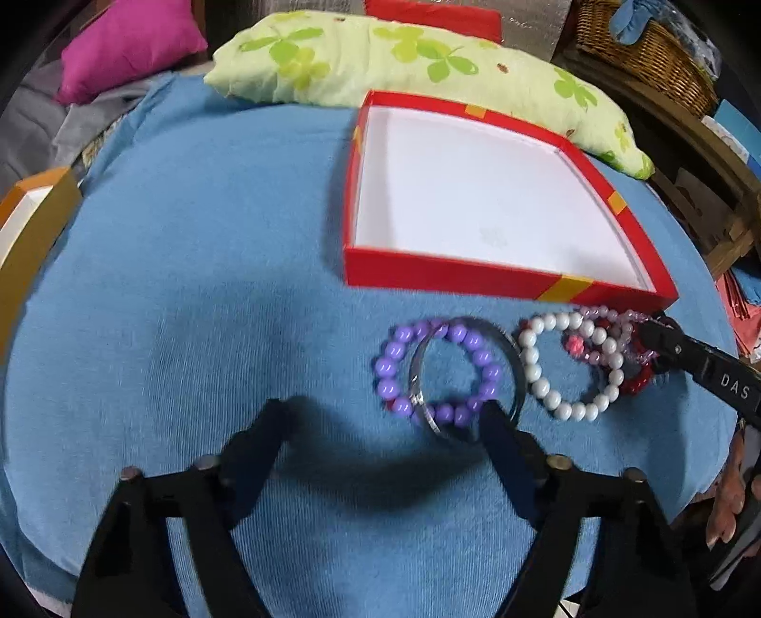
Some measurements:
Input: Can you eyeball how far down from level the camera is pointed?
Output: 58°
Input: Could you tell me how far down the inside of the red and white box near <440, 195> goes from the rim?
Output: 23 millimetres
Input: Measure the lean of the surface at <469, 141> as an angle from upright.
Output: 90°
